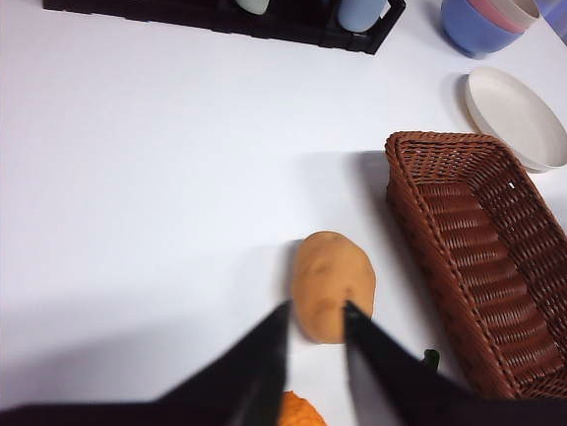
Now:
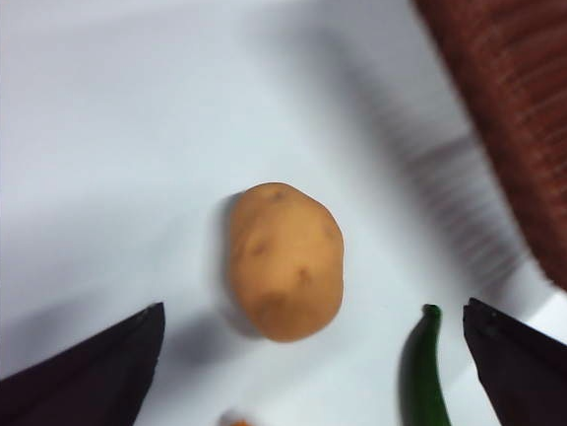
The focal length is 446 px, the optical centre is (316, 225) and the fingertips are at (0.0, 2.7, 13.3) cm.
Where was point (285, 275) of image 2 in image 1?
[338, 290]
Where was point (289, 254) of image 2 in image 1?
[341, 276]
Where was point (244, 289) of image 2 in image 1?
[307, 295]
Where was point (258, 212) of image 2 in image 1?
[322, 245]
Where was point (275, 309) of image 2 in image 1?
[327, 313]
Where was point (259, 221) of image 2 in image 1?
[322, 251]
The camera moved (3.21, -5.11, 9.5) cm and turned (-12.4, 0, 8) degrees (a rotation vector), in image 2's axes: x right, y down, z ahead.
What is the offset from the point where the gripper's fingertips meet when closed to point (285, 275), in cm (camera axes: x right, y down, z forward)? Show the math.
Same point in image 1: (338, 290)
Lens distortion: small
Without the rotation = (338, 290) rotated by (12.4, 0, -8) degrees = (340, 190)
Parallax in y = 190 − 275 = -85 px
Pixels from centre = 190 − 225 = -35 px
Depth = (focal length × move down − pixels from centre × move ahead) ÷ parallax = (446 × (-5.11) − (-35) × 9.5) ÷ (-85) = (-2279.06 − (-332.5)) ÷ (-85) = -1946.56 ÷ (-85) = 22.9 cm
Right of the camera = (x − centre x) × depth ÷ focal length = (285 − 316) × 22.9 ÷ 446 = -1.6 cm
Down from the camera = (y − centre y) × depth ÷ focal length = (275 − 225) × 22.9 ÷ 446 = 2.6 cm
Offset = (right, down, depth) − fingertips = (-1.6, 2.6, 22.9) − (0.0, 2.7, 13.3) = (-1.6, -0.1, 9.6) cm
Between the fingers? no
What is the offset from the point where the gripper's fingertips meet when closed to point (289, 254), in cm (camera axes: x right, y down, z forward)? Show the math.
Same point in image 1: (341, 276)
Lens distortion: small
Without the rotation = (341, 276) rotated by (12.4, 0, -8) degrees = (341, 175)
Parallax in y = 175 − 254 = -79 px
Pixels from centre = 175 − 225 = -50 px
Depth = (focal length × move down − pixels from centre × move ahead) ÷ parallax = (446 × (-5.11) − (-50) × 9.5) ÷ (-79) = (-2279.06 − (-475)) ÷ (-79) = -1804.06 ÷ (-79) = 22.8 cm
Right of the camera = (x − centre x) × depth ÷ focal length = (289 − 316) × 22.8 ÷ 446 = -1.4 cm
Down from the camera = (y − centre y) × depth ÷ focal length = (254 − 225) × 22.8 ÷ 446 = 1.5 cm
Offset = (right, down, depth) − fingertips = (-1.4, 1.5, 22.8) − (0.0, 2.7, 13.3) = (-1.4, -1.2, 9.5) cm
Between the fingers? no
